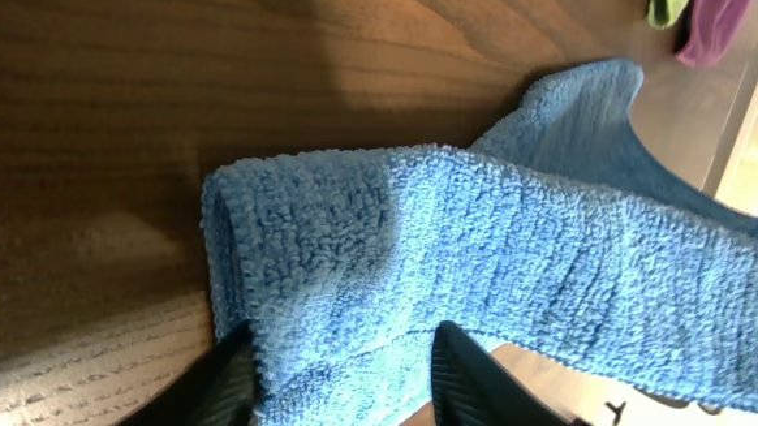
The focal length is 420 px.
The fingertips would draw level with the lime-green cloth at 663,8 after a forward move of 215 millimeters.
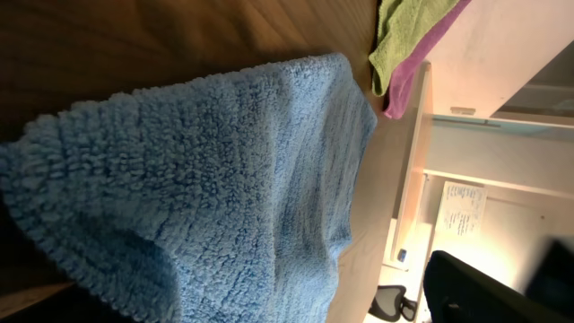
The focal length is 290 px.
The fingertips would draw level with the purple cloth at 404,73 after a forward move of 393 millimeters.
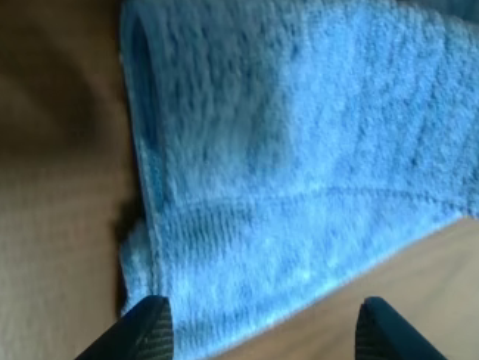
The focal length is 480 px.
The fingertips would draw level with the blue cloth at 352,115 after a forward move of 66 millimeters.
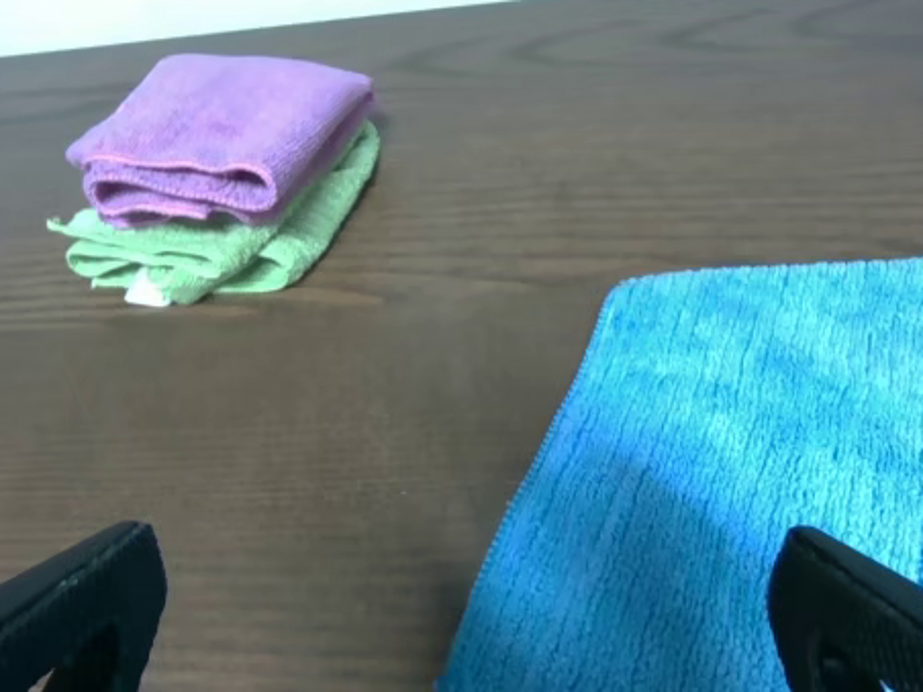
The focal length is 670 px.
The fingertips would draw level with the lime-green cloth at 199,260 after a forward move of 222 millimeters.
